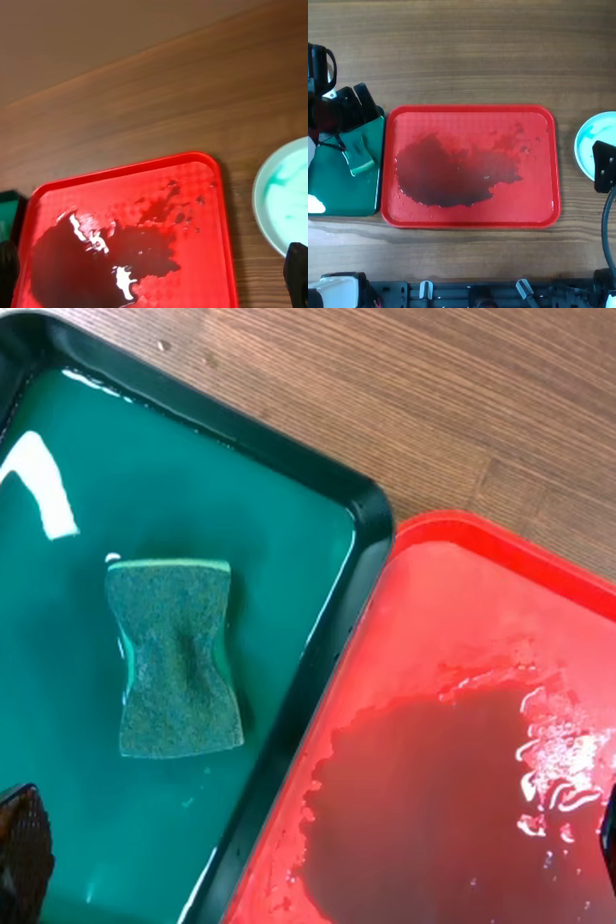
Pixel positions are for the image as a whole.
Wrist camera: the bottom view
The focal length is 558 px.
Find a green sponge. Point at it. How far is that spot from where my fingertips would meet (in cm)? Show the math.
Where the fingertips would meet: at (322, 814), depth: about 9.5 cm
Green sponge: at (176, 656), depth: about 24.9 cm
Forward = object depth - fingertip depth = 24.9 - 9.5 = 15.4 cm
Right of the fingertips: about -6.7 cm
Down from the fingertips: about -1.6 cm
Distance = sqrt(forward^2 + right^2 + down^2) = sqrt(15.4^2 + (-6.7)^2 + (-1.6)^2) = 16.9 cm
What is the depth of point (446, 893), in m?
0.314
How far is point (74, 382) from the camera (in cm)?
25.4
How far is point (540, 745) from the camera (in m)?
0.316
